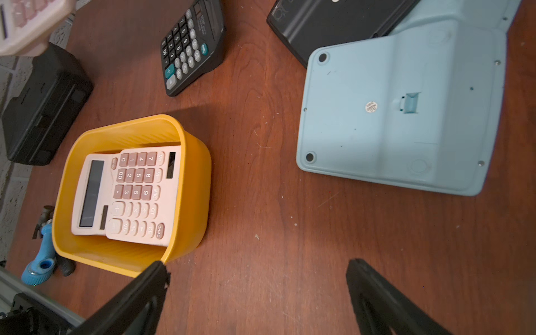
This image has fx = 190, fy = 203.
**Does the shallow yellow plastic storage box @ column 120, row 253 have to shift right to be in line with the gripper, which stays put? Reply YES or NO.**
YES

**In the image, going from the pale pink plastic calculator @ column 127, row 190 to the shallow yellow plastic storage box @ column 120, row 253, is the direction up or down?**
down

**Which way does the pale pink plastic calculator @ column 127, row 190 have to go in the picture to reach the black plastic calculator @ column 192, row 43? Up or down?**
up

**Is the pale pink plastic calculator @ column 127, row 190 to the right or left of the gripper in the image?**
left

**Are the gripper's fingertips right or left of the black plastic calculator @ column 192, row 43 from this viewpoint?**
right

